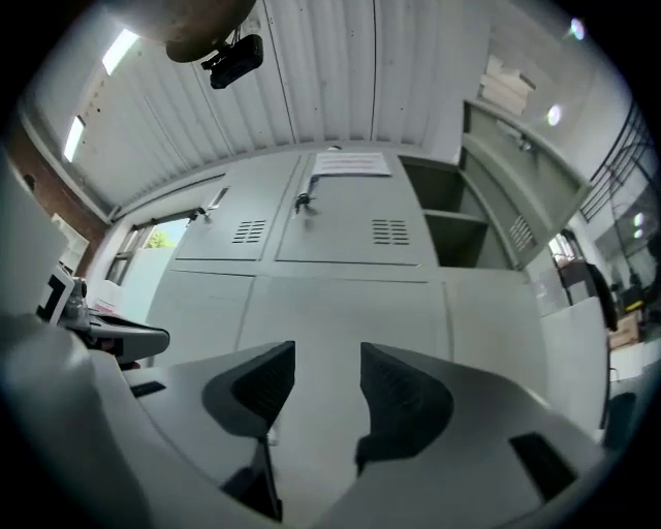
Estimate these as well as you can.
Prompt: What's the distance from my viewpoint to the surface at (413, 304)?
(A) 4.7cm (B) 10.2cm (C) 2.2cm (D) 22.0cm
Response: D

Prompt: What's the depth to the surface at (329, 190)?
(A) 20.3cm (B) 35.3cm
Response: B

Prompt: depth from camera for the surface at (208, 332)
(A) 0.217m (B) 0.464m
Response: A

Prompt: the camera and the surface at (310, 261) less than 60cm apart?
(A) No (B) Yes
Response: B

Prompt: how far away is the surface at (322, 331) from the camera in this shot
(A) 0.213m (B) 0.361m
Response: A

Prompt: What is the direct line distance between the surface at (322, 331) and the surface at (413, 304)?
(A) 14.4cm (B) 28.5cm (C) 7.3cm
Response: A

